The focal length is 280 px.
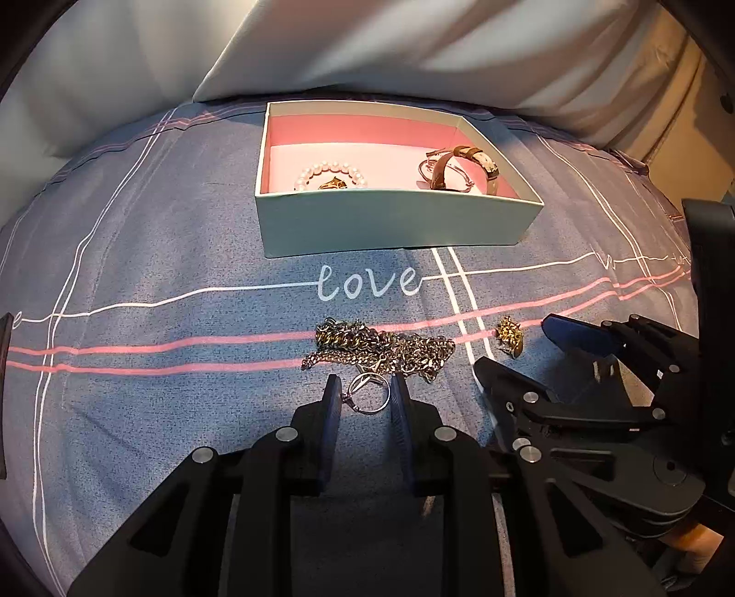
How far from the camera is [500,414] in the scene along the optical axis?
0.125 metres

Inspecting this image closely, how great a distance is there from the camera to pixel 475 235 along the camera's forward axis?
190 mm

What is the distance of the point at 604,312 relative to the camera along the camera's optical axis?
171mm

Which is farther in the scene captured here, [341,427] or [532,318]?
[532,318]

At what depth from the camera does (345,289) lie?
6.28 inches

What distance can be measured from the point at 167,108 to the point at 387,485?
57.4cm

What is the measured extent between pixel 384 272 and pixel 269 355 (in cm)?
8.5

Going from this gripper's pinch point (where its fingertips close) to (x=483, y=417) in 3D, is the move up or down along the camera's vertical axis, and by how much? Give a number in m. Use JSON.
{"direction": "down", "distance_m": 0.023}

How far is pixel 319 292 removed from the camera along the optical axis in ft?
0.509

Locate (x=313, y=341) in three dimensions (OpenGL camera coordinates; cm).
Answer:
(-2.7, -1.7, -14.1)

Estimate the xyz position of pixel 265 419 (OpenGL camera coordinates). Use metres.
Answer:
(-0.046, -0.050, -0.114)

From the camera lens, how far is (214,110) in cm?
28.3

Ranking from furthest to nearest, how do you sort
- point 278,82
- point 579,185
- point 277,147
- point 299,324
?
point 579,185, point 278,82, point 277,147, point 299,324

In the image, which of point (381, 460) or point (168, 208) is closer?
point (381, 460)

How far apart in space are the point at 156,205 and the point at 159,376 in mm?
160

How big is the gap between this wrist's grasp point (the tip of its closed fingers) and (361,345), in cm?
2.0

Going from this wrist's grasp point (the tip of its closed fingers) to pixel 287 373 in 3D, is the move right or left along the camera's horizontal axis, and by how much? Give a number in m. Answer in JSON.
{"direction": "left", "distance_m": 0.038}

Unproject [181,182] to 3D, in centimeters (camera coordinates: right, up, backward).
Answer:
(-17.2, 11.8, -20.0)

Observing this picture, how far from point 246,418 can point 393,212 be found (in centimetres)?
13.4

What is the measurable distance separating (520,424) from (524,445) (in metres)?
0.033

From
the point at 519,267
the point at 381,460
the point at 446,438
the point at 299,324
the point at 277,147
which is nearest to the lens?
the point at 446,438

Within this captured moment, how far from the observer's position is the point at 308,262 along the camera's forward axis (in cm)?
16.7

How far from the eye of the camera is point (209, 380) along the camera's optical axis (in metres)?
0.119

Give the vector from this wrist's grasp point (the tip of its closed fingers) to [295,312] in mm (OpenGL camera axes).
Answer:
(-38, 33, -16)

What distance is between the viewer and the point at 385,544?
3.48 inches

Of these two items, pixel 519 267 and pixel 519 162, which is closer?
pixel 519 267

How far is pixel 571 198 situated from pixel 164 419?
1.442ft
